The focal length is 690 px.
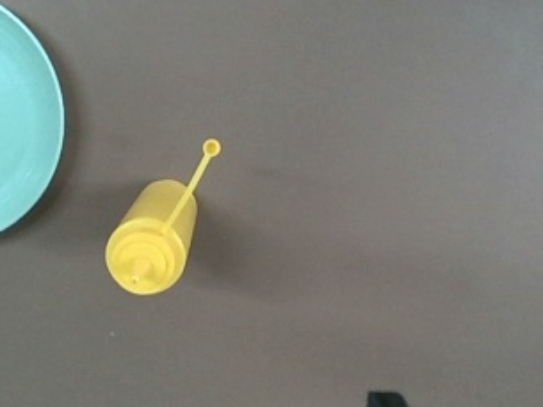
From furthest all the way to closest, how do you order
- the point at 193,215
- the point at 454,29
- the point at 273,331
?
1. the point at 273,331
2. the point at 454,29
3. the point at 193,215

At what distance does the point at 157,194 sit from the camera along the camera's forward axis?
493mm

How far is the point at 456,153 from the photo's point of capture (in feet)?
1.812

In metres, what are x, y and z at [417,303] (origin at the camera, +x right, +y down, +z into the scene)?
(0.117, 0.080, 0.576)

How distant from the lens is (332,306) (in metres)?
0.571

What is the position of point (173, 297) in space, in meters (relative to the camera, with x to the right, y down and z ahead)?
(-0.080, 0.076, 0.562)

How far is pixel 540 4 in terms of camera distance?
0.533 metres

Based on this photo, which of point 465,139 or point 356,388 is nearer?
point 465,139

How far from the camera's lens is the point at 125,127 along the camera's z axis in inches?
20.91

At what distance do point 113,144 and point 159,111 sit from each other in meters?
0.045

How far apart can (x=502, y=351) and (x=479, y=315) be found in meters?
0.037

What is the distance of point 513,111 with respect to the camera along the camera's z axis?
54.9 centimetres

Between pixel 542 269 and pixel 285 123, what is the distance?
23.9cm

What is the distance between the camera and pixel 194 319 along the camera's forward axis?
1.858ft

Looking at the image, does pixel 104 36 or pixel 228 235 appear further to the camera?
pixel 228 235

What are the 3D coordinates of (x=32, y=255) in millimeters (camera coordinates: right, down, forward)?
(-193, 42, 548)

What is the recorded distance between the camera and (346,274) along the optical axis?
0.567m

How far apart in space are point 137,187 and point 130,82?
8.3 cm

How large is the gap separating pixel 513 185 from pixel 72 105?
13.93 inches

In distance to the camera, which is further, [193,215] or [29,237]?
[29,237]

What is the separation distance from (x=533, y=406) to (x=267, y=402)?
220 mm

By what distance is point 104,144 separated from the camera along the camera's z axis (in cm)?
53.3

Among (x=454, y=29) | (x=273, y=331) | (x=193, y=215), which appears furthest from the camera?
(x=273, y=331)
